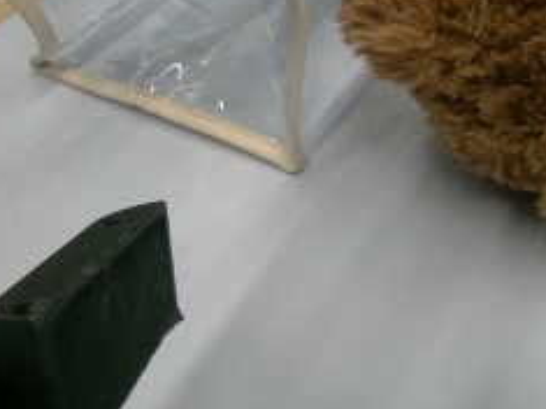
In this image, the depth of pixel (421, 307) is roughly 7.9 in.
Given pixel (370, 166) and pixel (365, 310), the farther one from the lens is pixel (370, 166).
Checking pixel (36, 184) against pixel (314, 298), the farther from the camera turns out to be pixel (36, 184).
The distance from the camera to pixel (533, 319) exceeds that to pixel (84, 305) by 4.5 in.
The vector from pixel (36, 184) to pixel (314, 298) has a length of 6.5 in.
